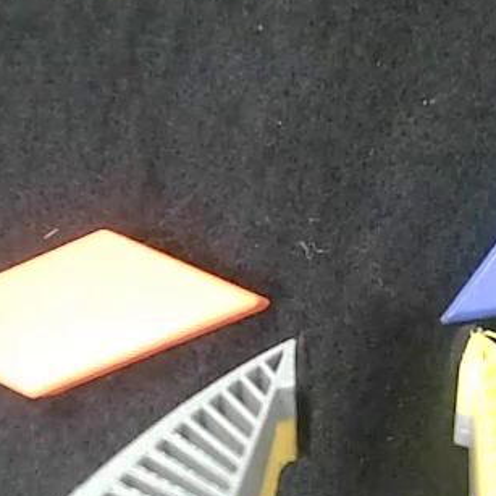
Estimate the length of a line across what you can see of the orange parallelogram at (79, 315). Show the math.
Real size ≈ 2.9 cm
Opposite edges: (53, 251), (103, 374)
Size in pixels = √((103 - 53)² + (374 - 251)²) = 133 px
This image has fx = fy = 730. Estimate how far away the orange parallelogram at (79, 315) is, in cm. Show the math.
Depth = focal length · real size / size in pixels = 730 · 2.9 / 133 = 15.9 cm
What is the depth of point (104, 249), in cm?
15.4
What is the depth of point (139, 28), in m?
0.160
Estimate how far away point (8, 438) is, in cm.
15.8
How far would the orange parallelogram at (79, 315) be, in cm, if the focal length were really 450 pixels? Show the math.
Depth = focal length · real size / size in pixels = 450 · 2.9 / 133 = 9.8 cm
